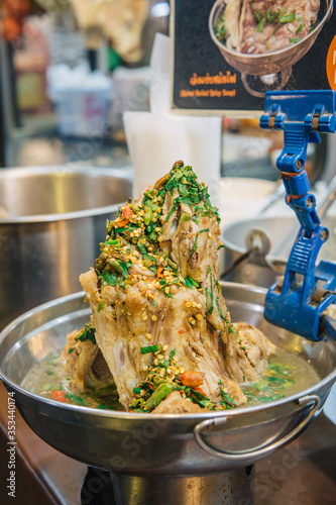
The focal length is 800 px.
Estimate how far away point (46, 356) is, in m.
0.76
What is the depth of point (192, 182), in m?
0.69
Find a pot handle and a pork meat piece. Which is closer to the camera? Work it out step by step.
Pot handle: at (263, 448), depth ~ 59.6 cm
Pork meat piece: at (162, 287), depth ~ 65.8 cm
Compare the depths: 59.6 < 65.8
Answer: pot handle
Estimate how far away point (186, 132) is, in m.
0.89
